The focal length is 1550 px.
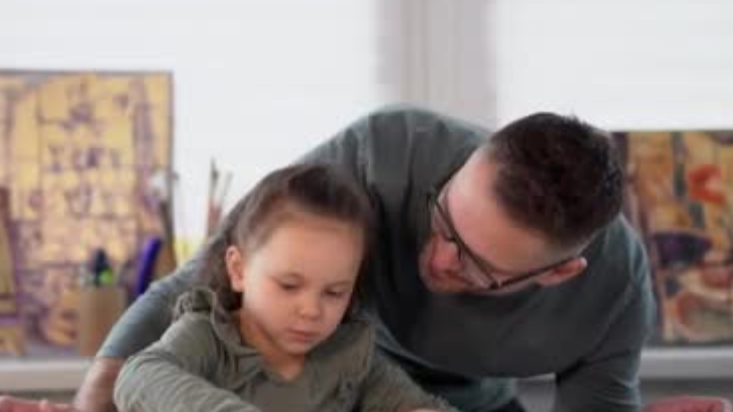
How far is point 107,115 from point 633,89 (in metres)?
0.94

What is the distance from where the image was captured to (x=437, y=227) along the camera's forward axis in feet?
6.00

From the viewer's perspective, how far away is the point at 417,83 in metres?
2.78

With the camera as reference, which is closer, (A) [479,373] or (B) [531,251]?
(B) [531,251]

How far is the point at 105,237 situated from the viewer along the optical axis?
8.67 ft

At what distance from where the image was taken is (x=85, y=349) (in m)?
2.52

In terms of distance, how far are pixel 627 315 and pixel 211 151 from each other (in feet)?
2.99

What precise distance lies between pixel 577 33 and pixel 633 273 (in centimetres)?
82

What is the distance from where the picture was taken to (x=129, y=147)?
2664 millimetres

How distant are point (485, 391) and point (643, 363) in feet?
1.37

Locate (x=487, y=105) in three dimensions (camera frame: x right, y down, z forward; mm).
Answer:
(217, -182, 2790)

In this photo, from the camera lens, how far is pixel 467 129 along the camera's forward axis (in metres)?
2.10

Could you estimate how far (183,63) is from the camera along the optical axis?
2.71 metres

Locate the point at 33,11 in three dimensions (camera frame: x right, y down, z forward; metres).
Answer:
(-0.58, -0.34, 2.65)

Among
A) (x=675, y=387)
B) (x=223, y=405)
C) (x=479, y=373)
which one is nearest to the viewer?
(x=223, y=405)

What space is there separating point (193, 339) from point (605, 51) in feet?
4.53

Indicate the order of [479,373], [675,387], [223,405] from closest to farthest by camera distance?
[223,405] < [479,373] < [675,387]

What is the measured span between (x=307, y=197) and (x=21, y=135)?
3.63 ft

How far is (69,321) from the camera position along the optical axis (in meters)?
2.61

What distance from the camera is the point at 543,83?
2.80 meters

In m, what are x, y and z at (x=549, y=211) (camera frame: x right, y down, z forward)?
(0.20, 0.01, 1.70)

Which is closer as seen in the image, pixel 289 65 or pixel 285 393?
pixel 285 393

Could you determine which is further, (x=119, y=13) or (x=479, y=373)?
(x=119, y=13)
